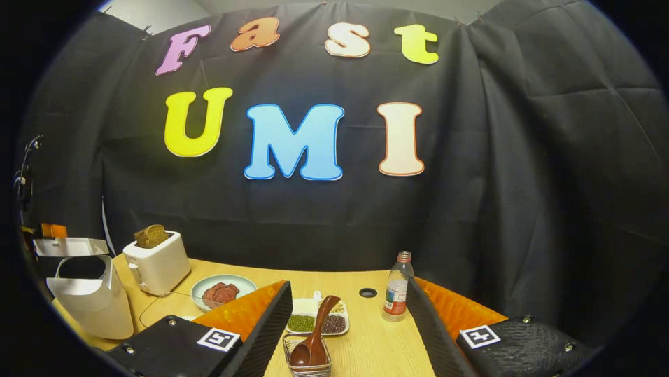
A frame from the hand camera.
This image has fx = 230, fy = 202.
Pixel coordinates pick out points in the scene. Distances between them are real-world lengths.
The spot at (338, 229) is how far from the spot at (342, 263)? No need to be exact. Answer: 0.16 m
From the camera, how far is the spot at (342, 263)? No need to be exact. Answer: 0.82 m
Work out whether the spot at (210, 285) or the spot at (229, 162) is the more distant one. Answer: the spot at (229, 162)
The spot at (338, 229) is how far from the camera? No need to be exact. Answer: 0.80 m
distance from camera to the spot at (330, 158)? No need to be exact. Answer: 0.79 m
What's the depth to the spot at (292, 227)? No need to be exact. Answer: 0.80 m
I want to know how far the spot at (377, 277) is from the camera. No need to be exact. Answer: 0.71 m
